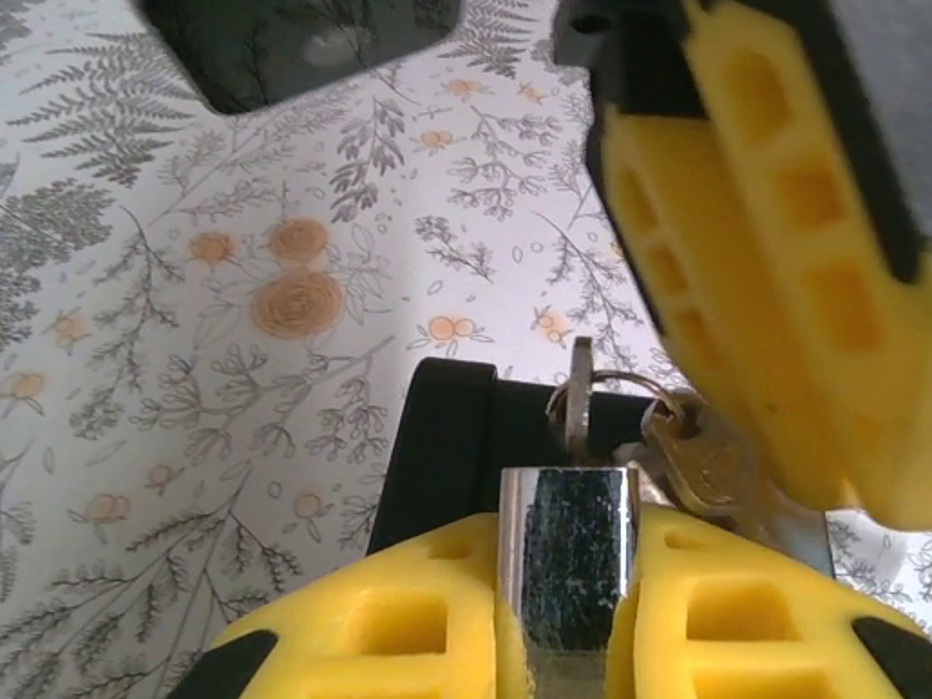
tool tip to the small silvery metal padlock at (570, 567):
2.4cm
